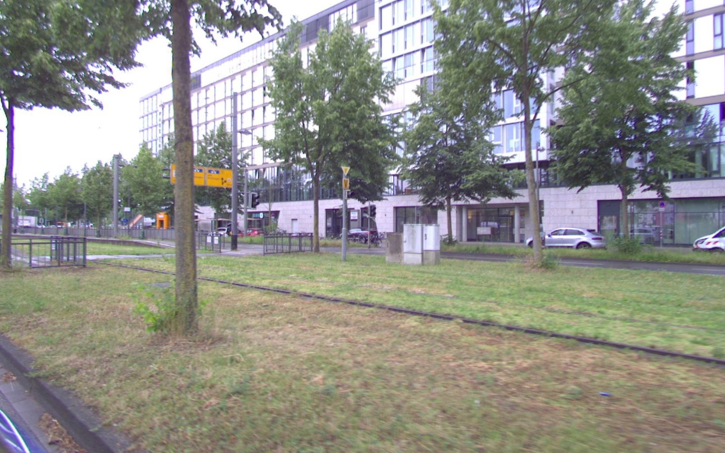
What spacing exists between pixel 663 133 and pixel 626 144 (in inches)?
102

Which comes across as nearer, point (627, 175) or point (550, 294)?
point (550, 294)

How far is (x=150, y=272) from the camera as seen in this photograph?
43.9 feet

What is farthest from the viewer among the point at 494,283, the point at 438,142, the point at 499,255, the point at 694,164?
the point at 438,142

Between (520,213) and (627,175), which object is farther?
(520,213)

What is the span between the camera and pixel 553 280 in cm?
1122

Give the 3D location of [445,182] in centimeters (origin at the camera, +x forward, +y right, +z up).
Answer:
(2919, 558, 287)

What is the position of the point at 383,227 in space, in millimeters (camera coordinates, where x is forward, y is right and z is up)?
(49404, 2327, -113)

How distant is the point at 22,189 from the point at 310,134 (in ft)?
199

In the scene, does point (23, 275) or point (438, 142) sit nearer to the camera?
point (23, 275)

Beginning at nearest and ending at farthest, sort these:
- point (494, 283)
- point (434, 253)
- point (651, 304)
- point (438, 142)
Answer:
point (651, 304) → point (494, 283) → point (434, 253) → point (438, 142)

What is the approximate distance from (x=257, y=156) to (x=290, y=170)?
46673 mm

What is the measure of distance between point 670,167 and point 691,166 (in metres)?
0.79

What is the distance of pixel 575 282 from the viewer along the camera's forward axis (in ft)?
35.7

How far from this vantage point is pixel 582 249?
2502 centimetres

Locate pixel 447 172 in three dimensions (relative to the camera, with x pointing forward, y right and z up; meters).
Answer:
(27.94, 5.46, 3.36)

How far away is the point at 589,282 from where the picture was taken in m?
10.6

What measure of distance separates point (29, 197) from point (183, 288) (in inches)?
2228

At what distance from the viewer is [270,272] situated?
1265 centimetres

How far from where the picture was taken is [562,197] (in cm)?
3655

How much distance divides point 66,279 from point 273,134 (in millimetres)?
54238

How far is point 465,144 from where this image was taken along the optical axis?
2935 cm

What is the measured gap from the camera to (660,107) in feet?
74.2
